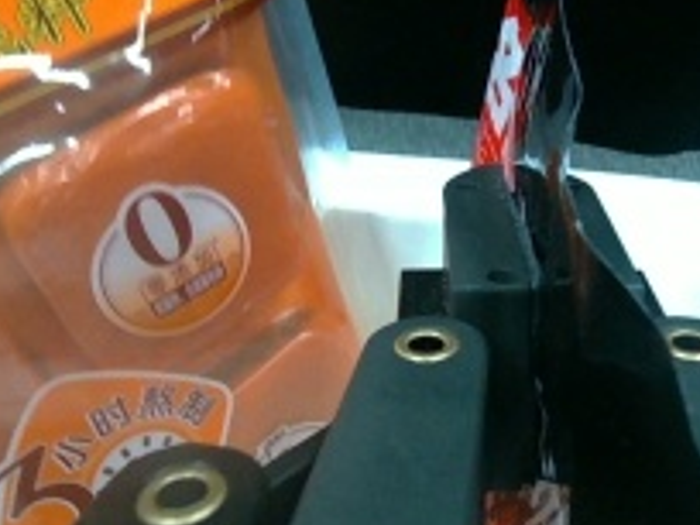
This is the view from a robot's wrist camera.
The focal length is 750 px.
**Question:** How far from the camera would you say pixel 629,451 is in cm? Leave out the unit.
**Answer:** 7.5

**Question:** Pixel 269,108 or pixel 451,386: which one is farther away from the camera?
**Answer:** pixel 269,108

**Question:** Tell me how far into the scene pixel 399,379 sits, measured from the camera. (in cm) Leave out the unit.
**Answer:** 7.4

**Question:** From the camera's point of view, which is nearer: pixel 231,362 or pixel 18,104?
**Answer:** pixel 18,104

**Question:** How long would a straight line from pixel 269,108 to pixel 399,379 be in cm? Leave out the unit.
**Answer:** 11.0

